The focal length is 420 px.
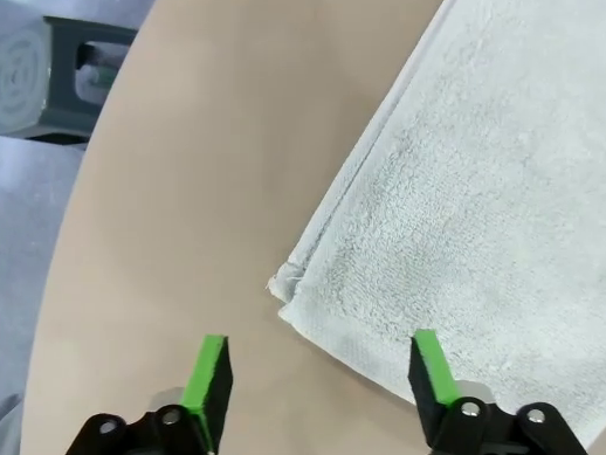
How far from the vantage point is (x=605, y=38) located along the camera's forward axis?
0.469 feet

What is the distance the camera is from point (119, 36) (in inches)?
36.25

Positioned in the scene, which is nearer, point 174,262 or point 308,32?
point 308,32

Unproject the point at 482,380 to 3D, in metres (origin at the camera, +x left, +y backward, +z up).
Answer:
(-0.084, -0.178, -0.072)

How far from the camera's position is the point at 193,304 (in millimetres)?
210

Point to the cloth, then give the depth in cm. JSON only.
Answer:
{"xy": [510, 181], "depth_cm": 16.5}

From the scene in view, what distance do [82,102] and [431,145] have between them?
36.21 inches

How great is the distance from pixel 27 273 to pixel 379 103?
1.61 metres

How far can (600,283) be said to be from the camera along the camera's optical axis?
15.9 centimetres

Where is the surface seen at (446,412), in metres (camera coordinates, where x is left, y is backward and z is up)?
(-0.036, -0.097, -0.047)

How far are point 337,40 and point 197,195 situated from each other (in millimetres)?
98

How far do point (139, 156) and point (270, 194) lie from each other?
0.245ft

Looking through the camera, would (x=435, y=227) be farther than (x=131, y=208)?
No

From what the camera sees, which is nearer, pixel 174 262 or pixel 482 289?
pixel 482 289

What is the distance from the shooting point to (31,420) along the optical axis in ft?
0.88

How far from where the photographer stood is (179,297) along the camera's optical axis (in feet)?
0.69

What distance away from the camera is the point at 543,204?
0.532ft

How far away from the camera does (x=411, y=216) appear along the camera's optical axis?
17.7cm
